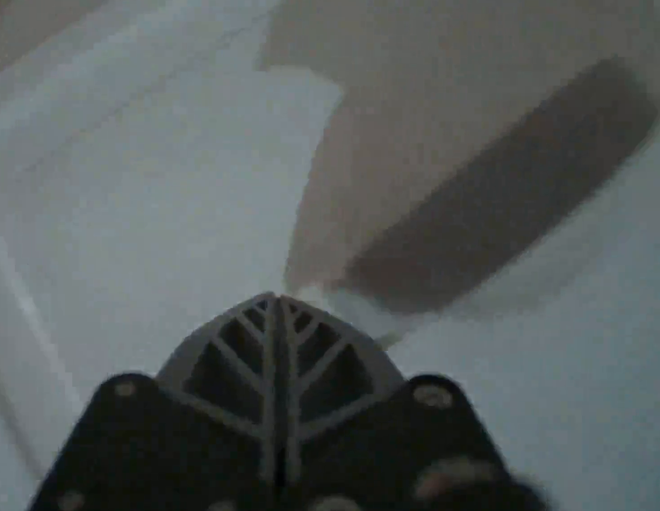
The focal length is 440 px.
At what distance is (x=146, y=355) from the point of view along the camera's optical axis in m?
0.138

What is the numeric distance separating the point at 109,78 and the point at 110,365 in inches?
4.13

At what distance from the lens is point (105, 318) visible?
139 millimetres

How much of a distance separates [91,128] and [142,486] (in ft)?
0.436

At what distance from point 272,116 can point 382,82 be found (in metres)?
0.043

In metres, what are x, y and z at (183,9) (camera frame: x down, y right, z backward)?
(-0.097, -0.058, -0.154)

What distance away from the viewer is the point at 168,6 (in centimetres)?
15.3

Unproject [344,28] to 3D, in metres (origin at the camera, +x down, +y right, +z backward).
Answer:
(-0.088, 0.007, -0.159)

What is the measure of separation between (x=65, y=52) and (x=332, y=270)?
5.32 inches

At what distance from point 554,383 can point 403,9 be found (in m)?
0.146

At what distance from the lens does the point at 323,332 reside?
0.344 ft

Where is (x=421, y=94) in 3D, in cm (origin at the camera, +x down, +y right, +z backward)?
(-5.8, 3.5, -15.6)

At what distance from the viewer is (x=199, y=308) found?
141 mm

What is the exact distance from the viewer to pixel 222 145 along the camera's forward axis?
0.489 ft

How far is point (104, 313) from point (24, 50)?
4.49 inches

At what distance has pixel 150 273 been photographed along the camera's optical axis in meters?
0.142

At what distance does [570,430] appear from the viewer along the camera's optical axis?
142 mm

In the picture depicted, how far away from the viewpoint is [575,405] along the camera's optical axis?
0.470 feet
